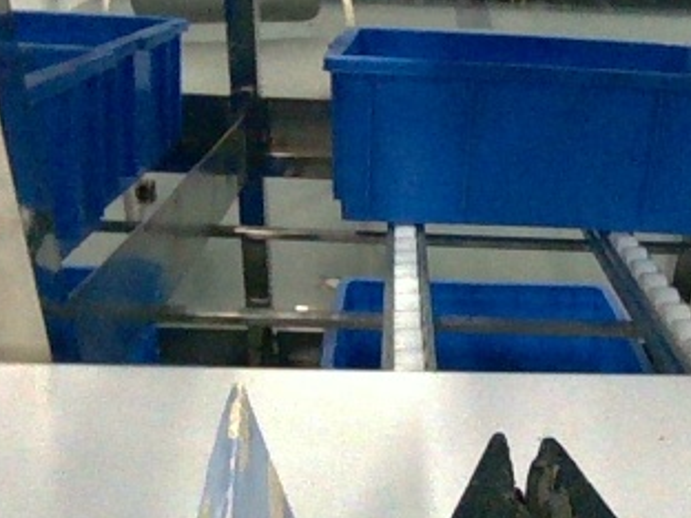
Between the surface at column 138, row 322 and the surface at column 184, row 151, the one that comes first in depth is the surface at column 138, row 322.
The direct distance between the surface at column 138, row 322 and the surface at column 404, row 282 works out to 8.8 inches.
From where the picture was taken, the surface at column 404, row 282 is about 30.6 inches away.
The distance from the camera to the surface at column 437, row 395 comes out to 19.7 inches.
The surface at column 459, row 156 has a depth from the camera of 35.4 inches.
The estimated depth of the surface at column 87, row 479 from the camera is 17.9 inches.
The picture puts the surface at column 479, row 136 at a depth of 34.9 inches.
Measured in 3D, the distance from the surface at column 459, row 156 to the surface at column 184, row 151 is 17.6 inches.
